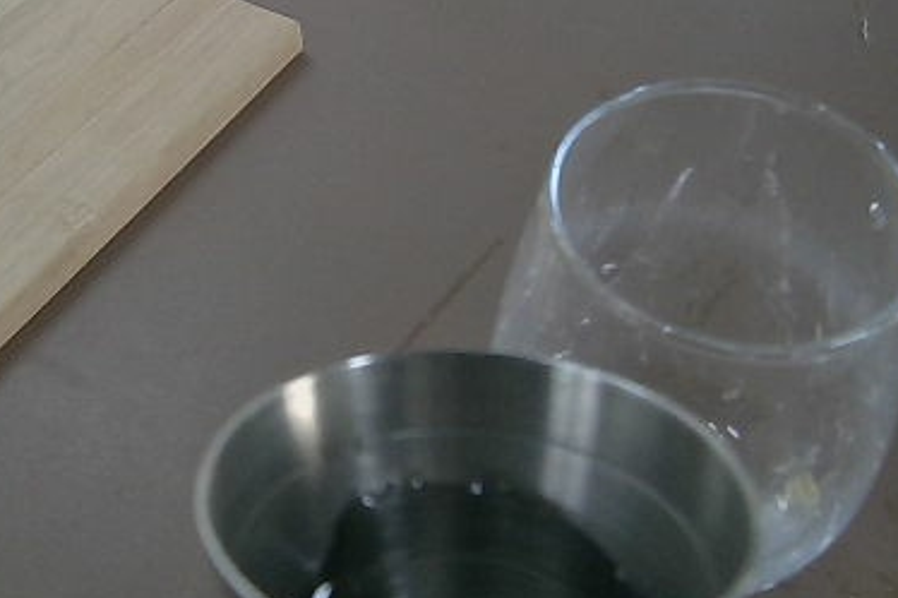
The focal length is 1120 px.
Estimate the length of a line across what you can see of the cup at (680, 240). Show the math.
Real size: about 7.6 cm
Edge pixels: (564, 137), (893, 427)
Size in the image = sqrt((893 - 564)^2 + (427 - 137)^2) = 439 px
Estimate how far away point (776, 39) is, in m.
0.510
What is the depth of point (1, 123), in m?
0.476
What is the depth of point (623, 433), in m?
0.196
